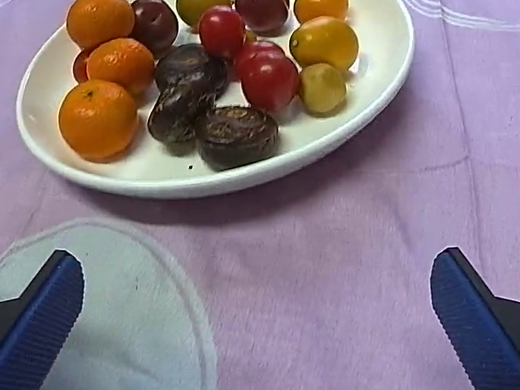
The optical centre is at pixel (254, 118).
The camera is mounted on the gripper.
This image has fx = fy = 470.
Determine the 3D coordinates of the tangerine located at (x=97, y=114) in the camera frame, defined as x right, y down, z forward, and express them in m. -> [-0.086, -0.007, 0.239]
